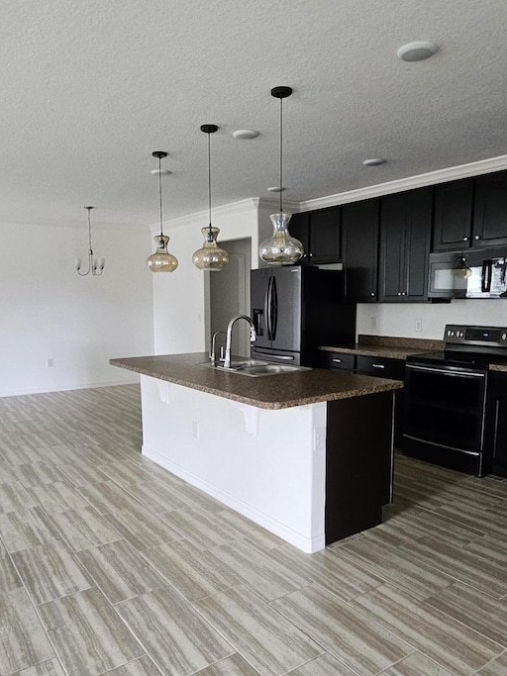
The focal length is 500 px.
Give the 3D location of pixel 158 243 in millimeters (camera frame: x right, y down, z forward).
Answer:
(-824, -811, 4331)

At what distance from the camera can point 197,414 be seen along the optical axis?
369 cm

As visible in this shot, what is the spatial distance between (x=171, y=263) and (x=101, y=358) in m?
4.34

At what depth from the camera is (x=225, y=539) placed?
2.85 metres

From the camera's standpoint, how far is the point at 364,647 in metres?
1.97

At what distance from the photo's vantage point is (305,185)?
17.0ft

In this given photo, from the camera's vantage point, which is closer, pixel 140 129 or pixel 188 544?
pixel 188 544

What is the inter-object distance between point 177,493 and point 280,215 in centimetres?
207

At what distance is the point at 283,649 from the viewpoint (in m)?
1.95

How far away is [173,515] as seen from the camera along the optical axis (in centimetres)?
319

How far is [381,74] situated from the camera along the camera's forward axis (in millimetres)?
2680

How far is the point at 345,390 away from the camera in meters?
2.74

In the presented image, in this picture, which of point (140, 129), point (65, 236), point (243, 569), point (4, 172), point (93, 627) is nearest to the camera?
point (93, 627)

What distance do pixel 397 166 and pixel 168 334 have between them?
4.61 m

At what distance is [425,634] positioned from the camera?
206 cm

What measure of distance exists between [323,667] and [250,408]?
4.64ft

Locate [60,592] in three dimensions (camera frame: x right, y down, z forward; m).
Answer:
(-0.93, 1.23, 2.31)

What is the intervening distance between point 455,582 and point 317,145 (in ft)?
9.95

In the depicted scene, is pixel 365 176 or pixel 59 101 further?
pixel 365 176

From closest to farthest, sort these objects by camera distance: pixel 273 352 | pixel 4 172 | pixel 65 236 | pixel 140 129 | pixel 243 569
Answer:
1. pixel 243 569
2. pixel 140 129
3. pixel 4 172
4. pixel 273 352
5. pixel 65 236

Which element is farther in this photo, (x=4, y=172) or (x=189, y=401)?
(x=4, y=172)

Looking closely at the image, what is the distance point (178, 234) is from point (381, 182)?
133 inches

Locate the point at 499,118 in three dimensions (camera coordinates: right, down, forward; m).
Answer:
(1.57, -1.40, 3.34)
